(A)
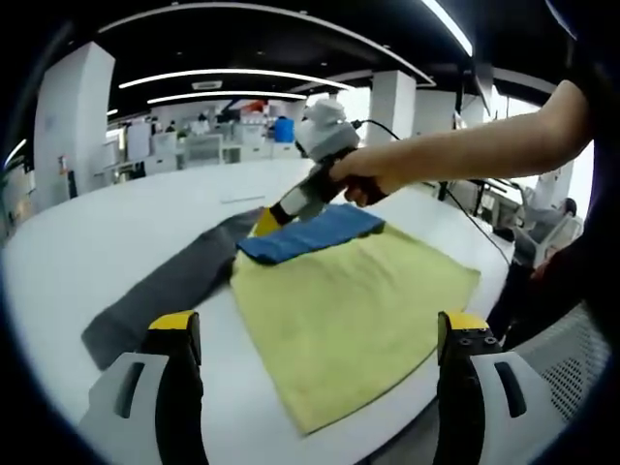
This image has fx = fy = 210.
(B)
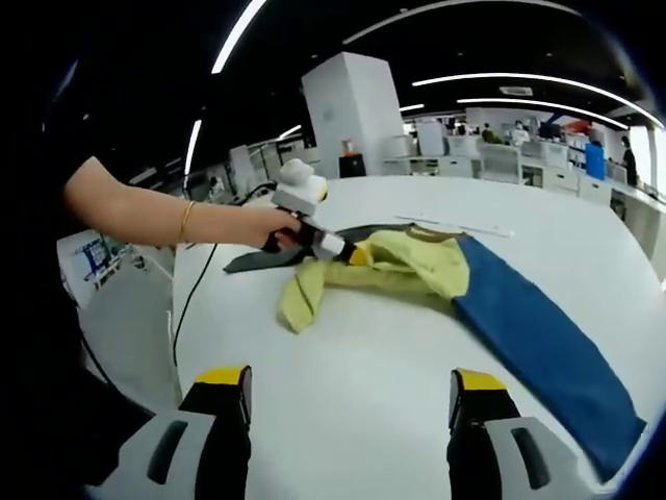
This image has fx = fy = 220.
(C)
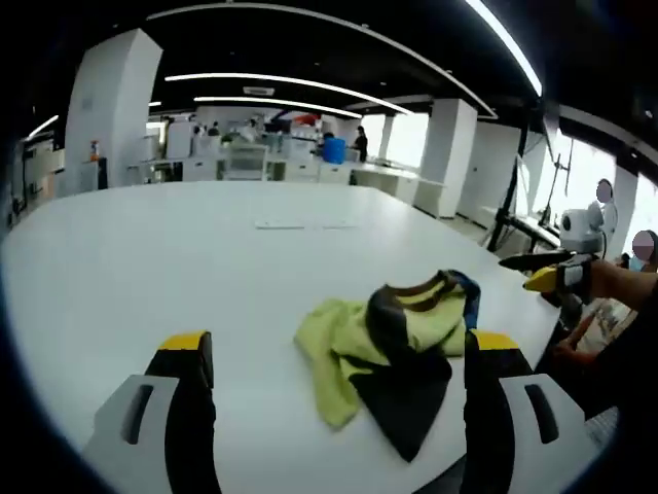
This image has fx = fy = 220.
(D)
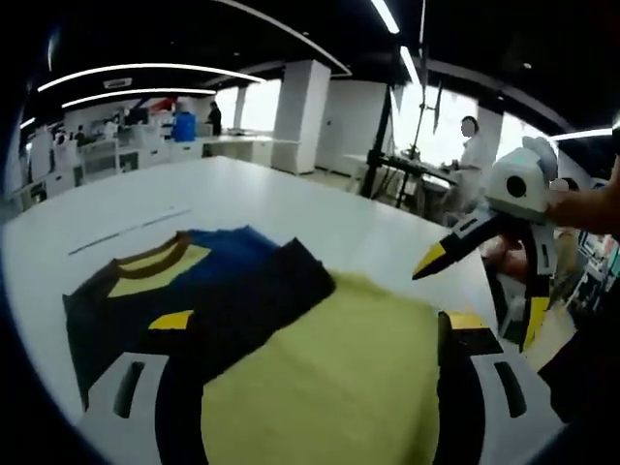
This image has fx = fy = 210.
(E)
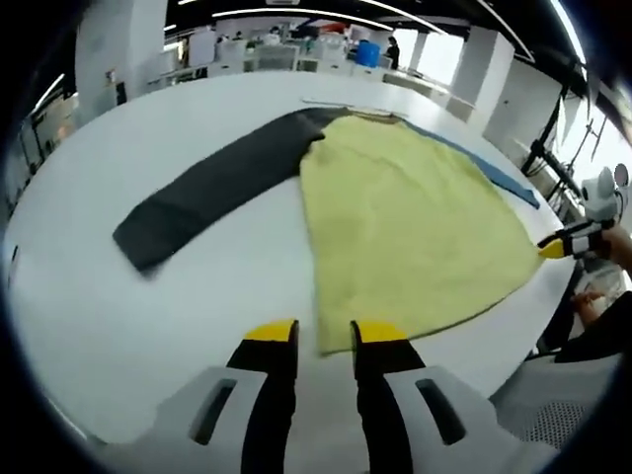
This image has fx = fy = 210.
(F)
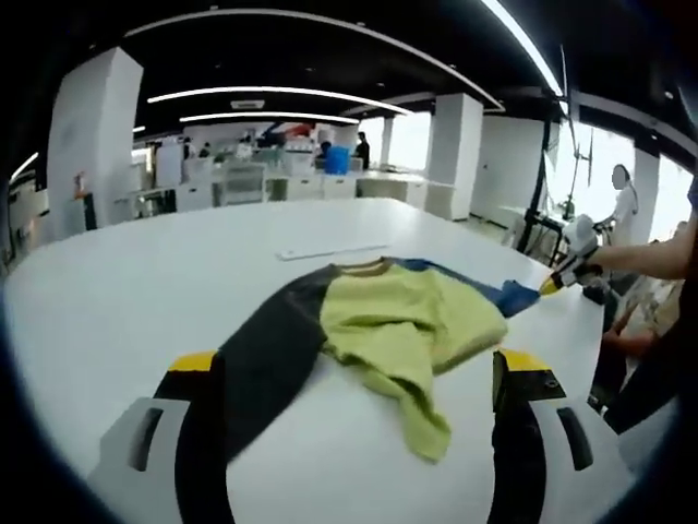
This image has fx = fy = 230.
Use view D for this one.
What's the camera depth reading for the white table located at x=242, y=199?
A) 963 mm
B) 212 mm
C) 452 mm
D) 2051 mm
C
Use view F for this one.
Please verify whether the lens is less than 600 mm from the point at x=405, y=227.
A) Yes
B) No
B
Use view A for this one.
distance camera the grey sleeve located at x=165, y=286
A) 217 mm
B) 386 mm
A
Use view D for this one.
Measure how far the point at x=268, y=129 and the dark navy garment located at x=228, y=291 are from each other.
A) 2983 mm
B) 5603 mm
B
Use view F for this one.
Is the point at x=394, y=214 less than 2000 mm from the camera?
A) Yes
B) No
A
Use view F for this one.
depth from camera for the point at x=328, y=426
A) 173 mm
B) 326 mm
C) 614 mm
A
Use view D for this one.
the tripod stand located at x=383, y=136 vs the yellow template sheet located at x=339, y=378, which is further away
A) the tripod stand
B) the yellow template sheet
A
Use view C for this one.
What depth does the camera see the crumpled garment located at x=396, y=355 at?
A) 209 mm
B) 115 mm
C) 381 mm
A
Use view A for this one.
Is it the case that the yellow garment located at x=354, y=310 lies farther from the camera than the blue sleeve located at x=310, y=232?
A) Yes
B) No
B
